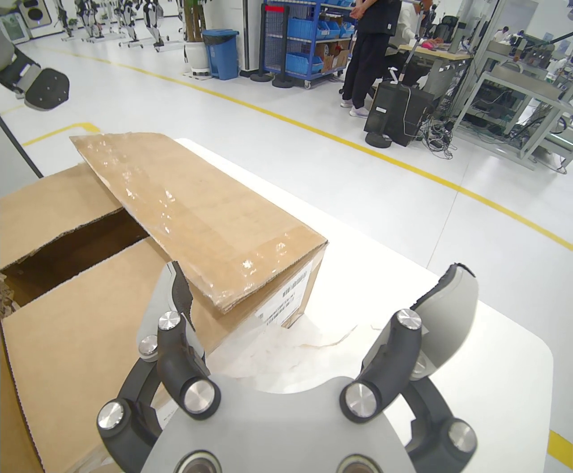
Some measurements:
### Compare the depth of the spot at [354, 235] and the spot at [282, 142]. Which is farther?
the spot at [282, 142]

### Which is farther away in this picture, the spot at [392, 245] or the spot at [287, 44]?
the spot at [287, 44]

### How far would I have to move to get from the spot at [282, 142] to the spot at [449, 295] in a straight line?
2.05m

### At what distance from the camera does the spot at [416, 184] appear?
1.63m

### Can you measure the spot at [449, 295] to the spot at [354, 235]?
0.37m

### Depth of the spot at [449, 295] from the viewer?
0.07m

### What's the depth to the spot at [449, 295]?
0.07m

